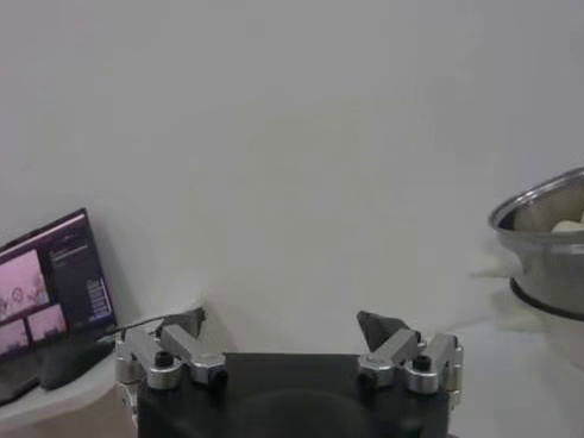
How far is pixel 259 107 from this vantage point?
27.79 inches

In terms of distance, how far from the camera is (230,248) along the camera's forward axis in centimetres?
74.8

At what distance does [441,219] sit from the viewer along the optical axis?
674 millimetres

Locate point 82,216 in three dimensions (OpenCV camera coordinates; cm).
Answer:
(-43.2, -0.6, 77.8)

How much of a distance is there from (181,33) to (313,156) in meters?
0.337

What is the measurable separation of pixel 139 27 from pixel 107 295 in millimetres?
530

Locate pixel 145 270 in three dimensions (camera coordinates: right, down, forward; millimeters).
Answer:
(-301, 106, 786)

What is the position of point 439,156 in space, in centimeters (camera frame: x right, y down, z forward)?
(24.3, -10.3, 66.2)

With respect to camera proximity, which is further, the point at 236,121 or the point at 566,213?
the point at 236,121

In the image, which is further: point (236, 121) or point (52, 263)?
point (52, 263)

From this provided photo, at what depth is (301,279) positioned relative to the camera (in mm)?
731

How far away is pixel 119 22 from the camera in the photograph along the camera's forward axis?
28.85 inches

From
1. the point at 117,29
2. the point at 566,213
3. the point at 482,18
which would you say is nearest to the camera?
the point at 566,213

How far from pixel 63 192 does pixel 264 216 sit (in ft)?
1.450

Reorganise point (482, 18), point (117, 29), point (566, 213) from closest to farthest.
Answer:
1. point (566, 213)
2. point (482, 18)
3. point (117, 29)

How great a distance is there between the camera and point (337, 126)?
686mm

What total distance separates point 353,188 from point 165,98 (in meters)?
0.394

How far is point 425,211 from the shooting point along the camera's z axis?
67.8 centimetres

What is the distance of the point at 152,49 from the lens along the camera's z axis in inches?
28.64

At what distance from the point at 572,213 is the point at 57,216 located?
2.929ft

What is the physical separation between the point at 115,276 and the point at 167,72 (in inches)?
16.83

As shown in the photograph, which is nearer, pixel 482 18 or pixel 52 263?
pixel 482 18

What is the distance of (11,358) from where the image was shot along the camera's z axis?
2.691 feet
